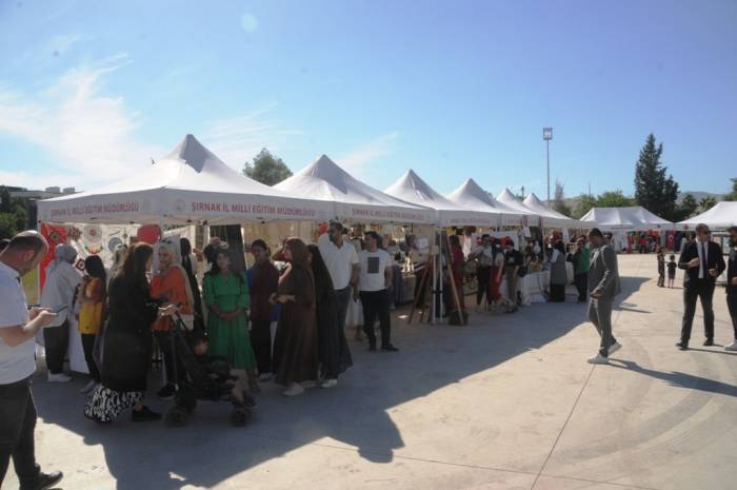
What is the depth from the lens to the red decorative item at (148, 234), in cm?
654.3
